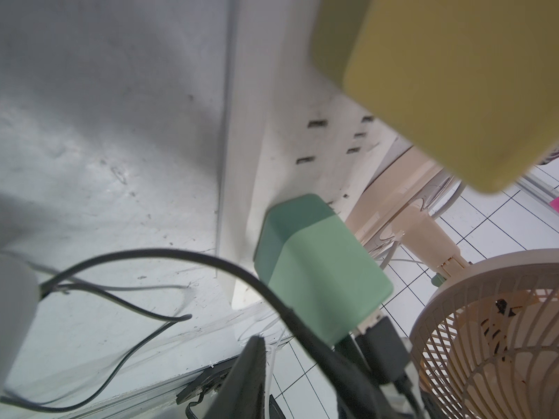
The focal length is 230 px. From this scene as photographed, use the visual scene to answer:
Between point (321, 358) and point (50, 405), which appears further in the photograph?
point (50, 405)

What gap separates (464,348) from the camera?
0.200 m

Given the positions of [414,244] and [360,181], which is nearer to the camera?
[360,181]

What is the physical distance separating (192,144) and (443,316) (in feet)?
0.812

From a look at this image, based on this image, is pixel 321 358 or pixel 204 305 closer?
pixel 321 358

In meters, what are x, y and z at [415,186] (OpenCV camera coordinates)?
(0.114, -0.018, 0.195)

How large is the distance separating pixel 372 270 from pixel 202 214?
0.076 m

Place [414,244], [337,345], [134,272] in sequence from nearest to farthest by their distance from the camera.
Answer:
[337,345] → [134,272] → [414,244]

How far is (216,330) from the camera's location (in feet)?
0.858

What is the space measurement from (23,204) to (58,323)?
0.230 feet

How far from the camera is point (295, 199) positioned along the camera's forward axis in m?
0.109

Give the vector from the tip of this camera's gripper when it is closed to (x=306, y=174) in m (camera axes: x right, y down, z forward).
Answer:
(0.010, -0.065, 0.007)

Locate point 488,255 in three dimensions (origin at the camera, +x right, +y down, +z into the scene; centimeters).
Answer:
(50.5, 10.3, 55.7)

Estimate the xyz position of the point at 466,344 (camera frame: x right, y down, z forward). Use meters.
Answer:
(0.161, 0.109, 0.199)

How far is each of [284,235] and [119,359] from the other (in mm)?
163

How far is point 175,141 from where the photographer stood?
7.5cm

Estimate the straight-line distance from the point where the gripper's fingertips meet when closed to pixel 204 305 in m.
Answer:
0.116

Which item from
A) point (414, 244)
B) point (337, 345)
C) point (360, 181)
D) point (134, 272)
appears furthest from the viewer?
point (414, 244)

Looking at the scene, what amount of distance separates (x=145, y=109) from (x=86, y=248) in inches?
2.19

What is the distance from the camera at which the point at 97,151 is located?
66mm

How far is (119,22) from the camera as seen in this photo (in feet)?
0.167

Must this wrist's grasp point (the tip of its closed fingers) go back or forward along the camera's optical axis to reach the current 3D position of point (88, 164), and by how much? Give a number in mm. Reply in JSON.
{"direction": "back", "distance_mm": 28}

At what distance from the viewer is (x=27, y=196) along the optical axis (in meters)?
0.065

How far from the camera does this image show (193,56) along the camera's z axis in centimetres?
6.2

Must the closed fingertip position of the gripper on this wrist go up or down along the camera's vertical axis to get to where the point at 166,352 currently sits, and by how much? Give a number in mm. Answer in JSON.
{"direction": "down", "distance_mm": 71}

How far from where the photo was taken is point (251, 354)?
0.080m

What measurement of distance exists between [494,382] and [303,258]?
21.5cm
